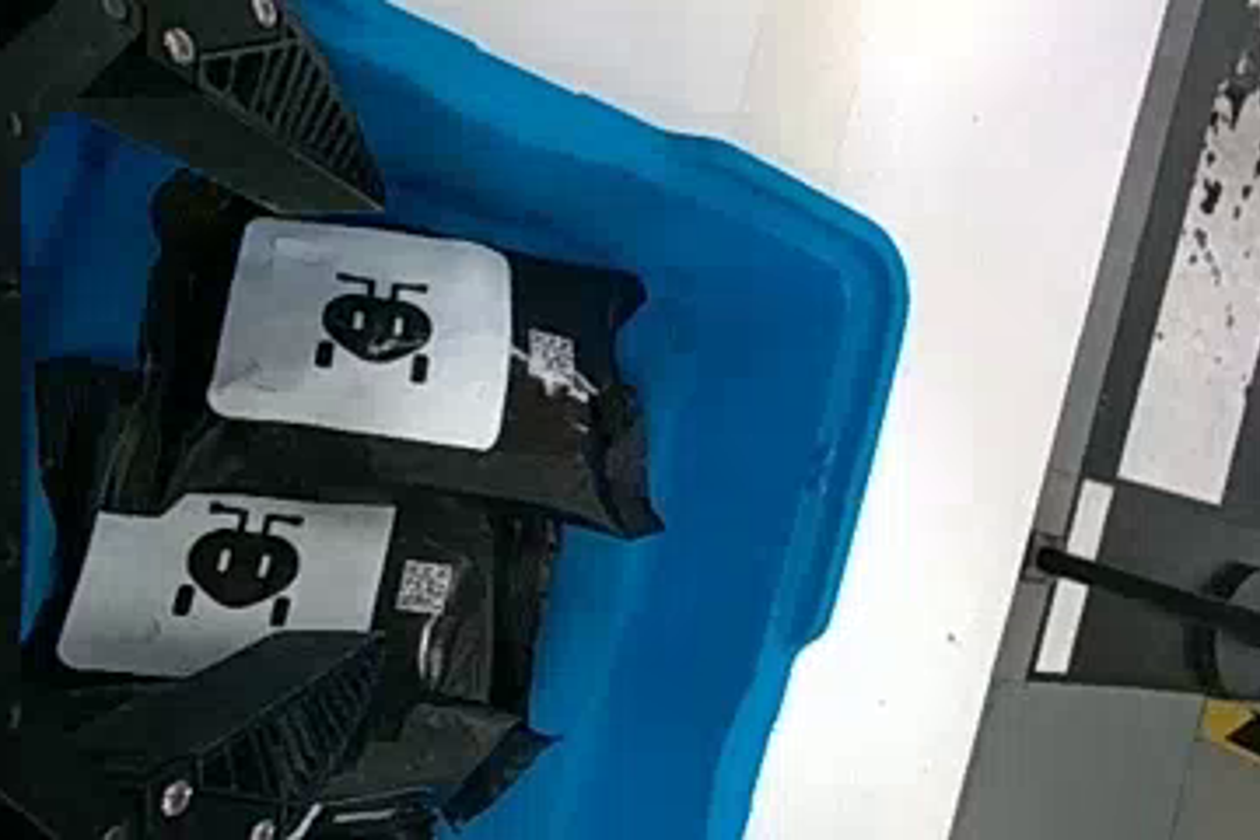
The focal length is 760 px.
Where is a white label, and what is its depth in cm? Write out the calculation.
Position in the image: (365, 348)
Endpoints: (227, 314), (508, 350)
Apparent size = sqrt((508 - 227)^2 + (350 - 314)^2) = 283 px
Real size ≈ 6.5 cm
Depth = focal length * real size / apparent size = 760 * 6.5 / 283 = 17.5 cm
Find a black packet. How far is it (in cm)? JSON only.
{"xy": [561, 467], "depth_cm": 20.3}
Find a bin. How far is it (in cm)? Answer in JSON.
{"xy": [523, 169], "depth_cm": 19.6}
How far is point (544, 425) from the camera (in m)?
0.200
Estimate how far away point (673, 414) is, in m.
0.267
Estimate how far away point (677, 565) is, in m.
0.255
